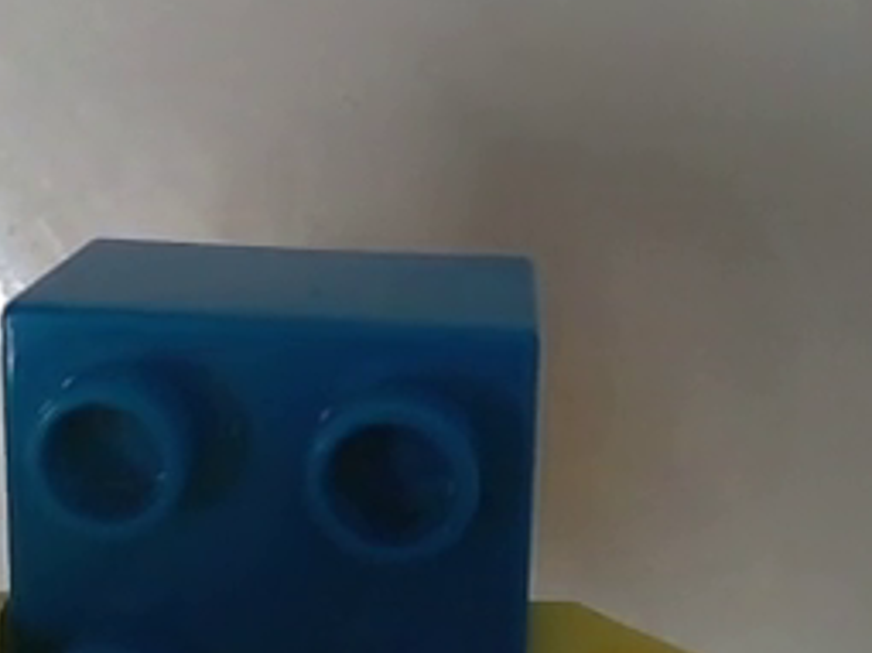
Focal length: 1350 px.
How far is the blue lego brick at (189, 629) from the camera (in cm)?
7.8
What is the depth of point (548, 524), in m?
0.134
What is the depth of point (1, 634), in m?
0.084
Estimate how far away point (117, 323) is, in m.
0.076
